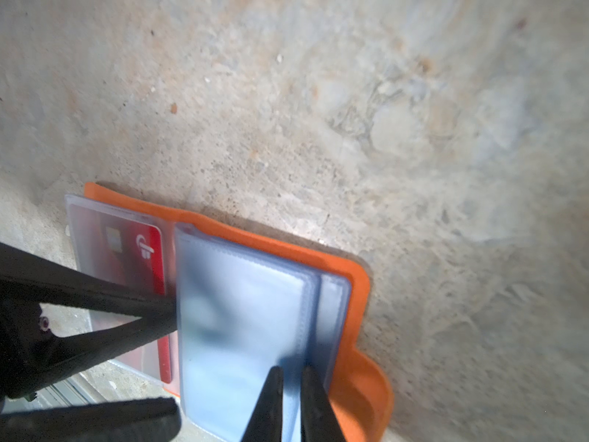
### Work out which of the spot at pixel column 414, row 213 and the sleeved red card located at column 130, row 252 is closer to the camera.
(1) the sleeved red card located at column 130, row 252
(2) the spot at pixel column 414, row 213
(2)

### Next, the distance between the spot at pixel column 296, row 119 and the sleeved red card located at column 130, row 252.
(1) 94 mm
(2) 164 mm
(1)

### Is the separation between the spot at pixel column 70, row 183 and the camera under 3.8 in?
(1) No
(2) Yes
(1)

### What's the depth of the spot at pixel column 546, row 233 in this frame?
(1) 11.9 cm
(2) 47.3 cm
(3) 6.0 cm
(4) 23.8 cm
(3)

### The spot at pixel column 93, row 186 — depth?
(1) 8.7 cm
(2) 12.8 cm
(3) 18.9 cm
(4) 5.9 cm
(2)

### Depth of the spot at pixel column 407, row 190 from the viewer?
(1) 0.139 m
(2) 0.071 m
(2)

